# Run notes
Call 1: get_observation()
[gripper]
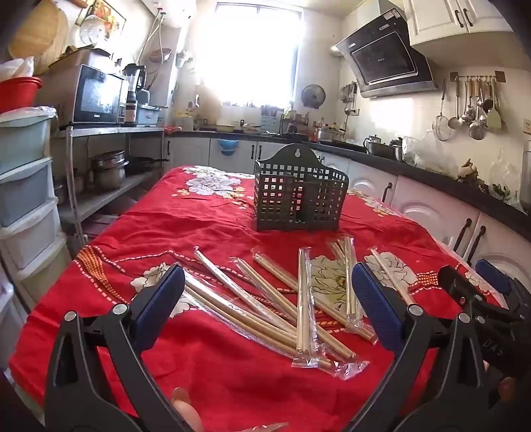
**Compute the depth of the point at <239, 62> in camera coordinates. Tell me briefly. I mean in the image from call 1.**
Estimated at 1950 mm.

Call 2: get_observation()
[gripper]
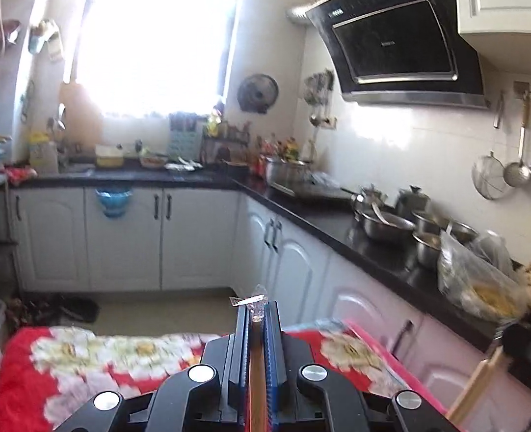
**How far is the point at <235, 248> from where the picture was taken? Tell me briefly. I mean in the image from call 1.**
Roughly 311 mm from the viewpoint.

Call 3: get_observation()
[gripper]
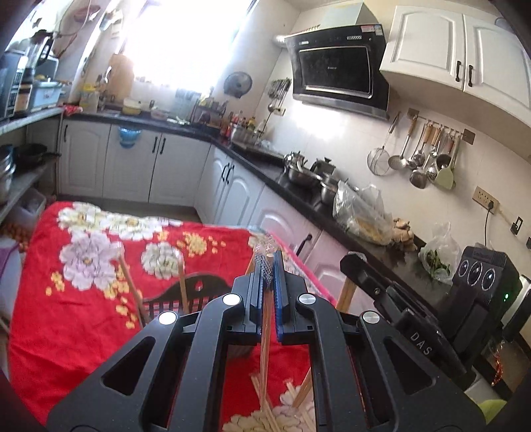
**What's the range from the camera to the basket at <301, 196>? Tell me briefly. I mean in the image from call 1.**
Estimated at 385 mm.

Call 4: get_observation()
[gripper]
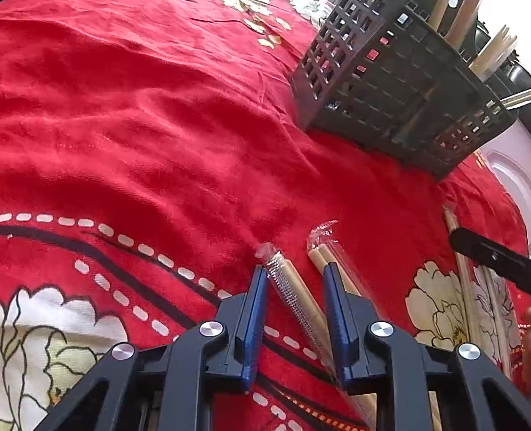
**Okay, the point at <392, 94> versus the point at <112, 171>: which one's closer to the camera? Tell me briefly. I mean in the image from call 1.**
Closer: the point at <112, 171>

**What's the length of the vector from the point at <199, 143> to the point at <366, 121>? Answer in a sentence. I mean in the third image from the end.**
The distance is about 1104 mm.

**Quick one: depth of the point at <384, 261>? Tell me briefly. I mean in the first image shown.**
Looks like 307 mm.

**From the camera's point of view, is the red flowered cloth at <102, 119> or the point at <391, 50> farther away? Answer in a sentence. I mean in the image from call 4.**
The point at <391, 50> sits farther back.

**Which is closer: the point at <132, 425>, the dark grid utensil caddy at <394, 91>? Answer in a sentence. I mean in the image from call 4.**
The point at <132, 425> is in front.

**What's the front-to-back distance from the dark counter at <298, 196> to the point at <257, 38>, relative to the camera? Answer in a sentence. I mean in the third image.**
That's about 875 mm.

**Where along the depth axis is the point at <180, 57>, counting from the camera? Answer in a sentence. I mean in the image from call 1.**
The depth is 1589 mm.

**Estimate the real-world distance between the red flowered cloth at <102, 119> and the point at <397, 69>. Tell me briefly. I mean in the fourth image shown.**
Estimated: 168 mm.

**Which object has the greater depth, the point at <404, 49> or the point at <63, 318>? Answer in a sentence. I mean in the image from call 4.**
The point at <404, 49> is the farther one.

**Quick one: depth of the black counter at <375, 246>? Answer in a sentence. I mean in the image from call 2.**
It's about 853 mm away.

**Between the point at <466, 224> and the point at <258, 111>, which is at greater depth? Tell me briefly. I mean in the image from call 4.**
The point at <466, 224>.

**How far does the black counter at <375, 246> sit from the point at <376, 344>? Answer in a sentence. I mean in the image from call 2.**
That's roughly 300 mm.

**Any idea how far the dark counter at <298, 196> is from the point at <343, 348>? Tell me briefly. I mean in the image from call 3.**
About 749 mm, straight-line.

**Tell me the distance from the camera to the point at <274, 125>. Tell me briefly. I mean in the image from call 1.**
2192 mm.

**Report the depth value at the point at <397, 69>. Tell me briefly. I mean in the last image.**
Somewhere near 151 mm.

